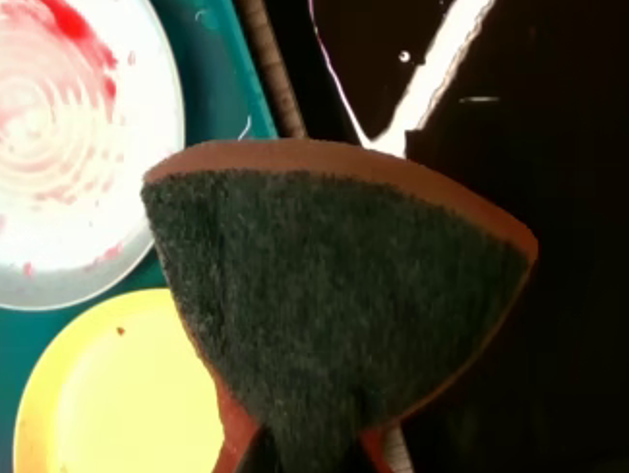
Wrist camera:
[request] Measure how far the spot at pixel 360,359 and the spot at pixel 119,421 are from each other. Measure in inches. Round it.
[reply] 10 inches.
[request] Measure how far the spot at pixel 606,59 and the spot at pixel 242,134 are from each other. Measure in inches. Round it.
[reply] 6 inches.
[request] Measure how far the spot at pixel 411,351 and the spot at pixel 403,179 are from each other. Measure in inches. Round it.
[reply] 1 inch.
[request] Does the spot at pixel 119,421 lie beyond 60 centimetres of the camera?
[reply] No.
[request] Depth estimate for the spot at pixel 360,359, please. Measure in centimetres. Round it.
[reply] 9 centimetres.
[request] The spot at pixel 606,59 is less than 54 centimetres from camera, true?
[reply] Yes.
